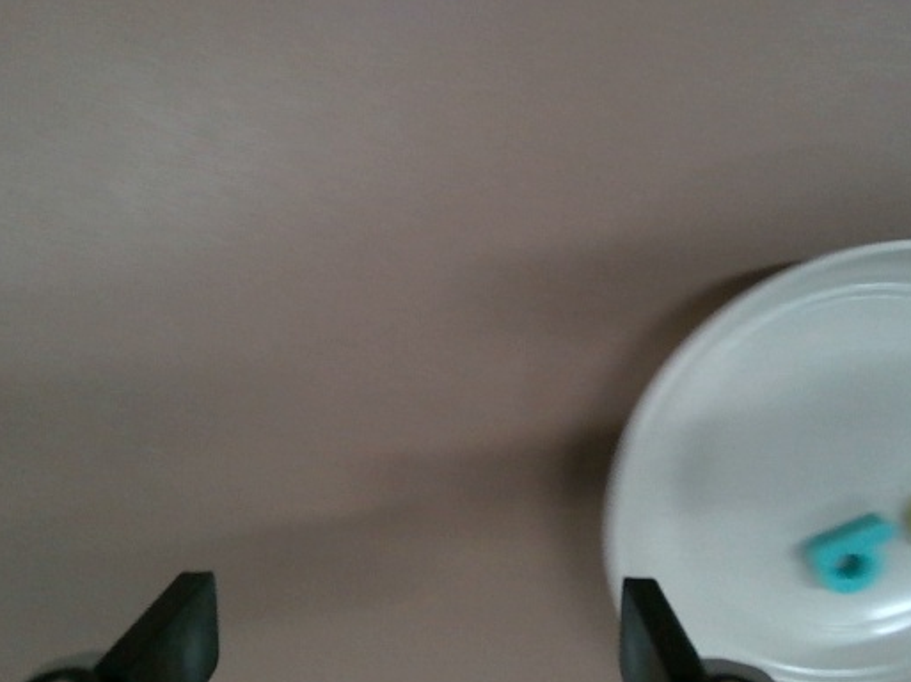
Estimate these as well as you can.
beige plate position in the image:
(748,375)
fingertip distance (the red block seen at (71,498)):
can't see any red block
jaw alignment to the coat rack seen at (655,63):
no coat rack in view
